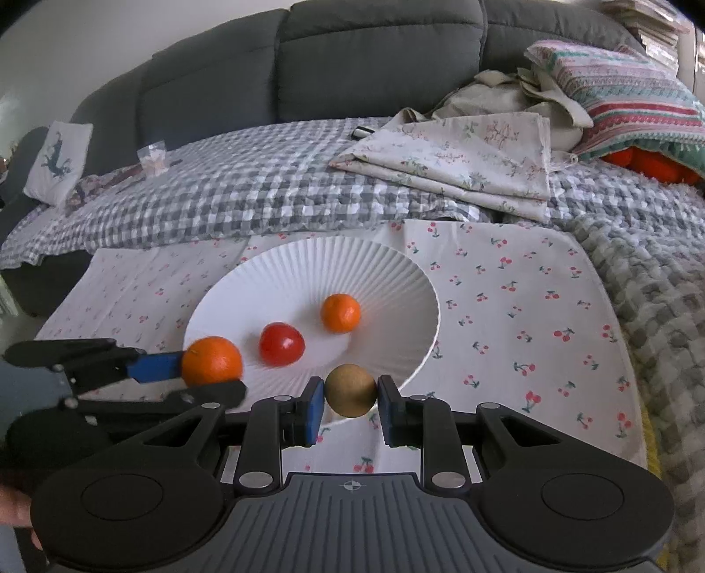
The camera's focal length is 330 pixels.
Between point 506,452 and point 358,234, the nearer to the camera turns out to be point 506,452.
Between point 570,152 and point 84,188, the nearer to the camera turns out to be point 570,152.
Between point 240,206 and point 473,494, the nearer to the camera turns out to be point 473,494.
